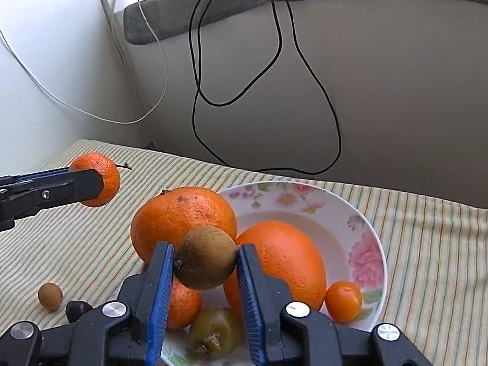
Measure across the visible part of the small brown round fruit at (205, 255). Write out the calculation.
True size ≈ 2.6 cm
Edge pixels: (202, 290), (209, 226)
Size in pixels = sqrt((209 - 202)^2 + (290 - 226)^2) = 64 px
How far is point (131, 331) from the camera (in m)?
0.074
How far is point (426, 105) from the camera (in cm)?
33.1
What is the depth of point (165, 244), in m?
0.117
